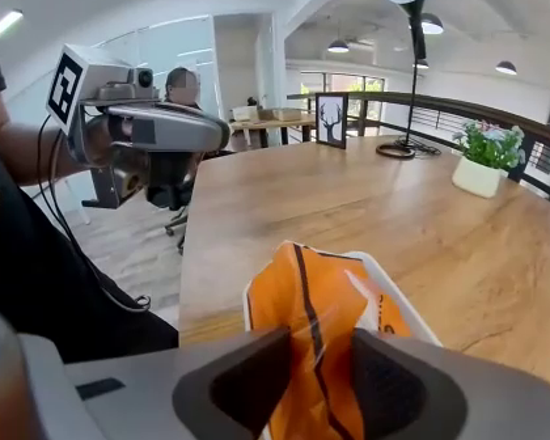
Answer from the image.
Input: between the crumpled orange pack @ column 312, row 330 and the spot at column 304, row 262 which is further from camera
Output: spot at column 304, row 262
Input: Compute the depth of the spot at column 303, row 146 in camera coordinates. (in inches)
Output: 31.3
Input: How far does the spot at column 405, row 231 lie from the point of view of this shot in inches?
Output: 11.2
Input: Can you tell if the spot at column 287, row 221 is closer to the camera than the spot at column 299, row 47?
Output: yes
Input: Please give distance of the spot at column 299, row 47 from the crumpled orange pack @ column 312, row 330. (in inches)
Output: 260.3
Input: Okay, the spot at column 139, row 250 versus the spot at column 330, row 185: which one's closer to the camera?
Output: spot at column 330, row 185
